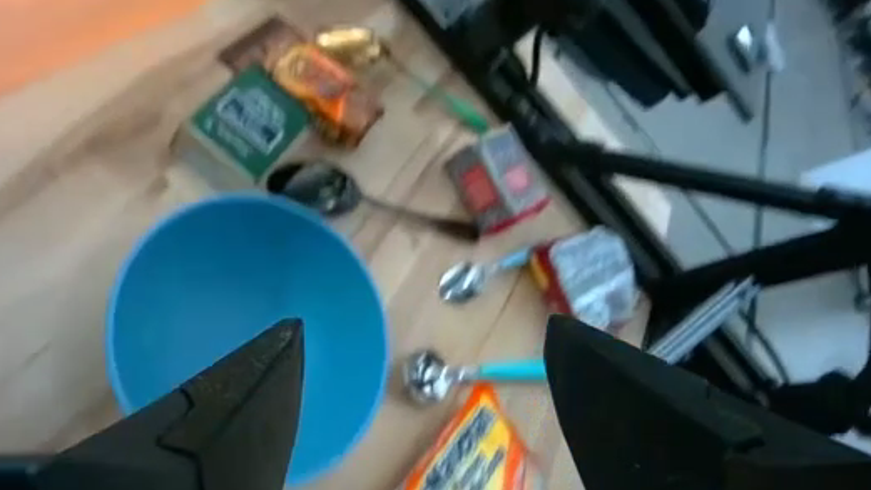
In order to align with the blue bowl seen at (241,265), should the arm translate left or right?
left
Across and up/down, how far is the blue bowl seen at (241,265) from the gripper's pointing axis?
left: 0.092m, then down: 0.067m
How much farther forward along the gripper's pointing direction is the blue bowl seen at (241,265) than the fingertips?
0.205m
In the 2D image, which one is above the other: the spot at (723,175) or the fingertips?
the spot at (723,175)
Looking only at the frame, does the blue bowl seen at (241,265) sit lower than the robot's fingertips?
no
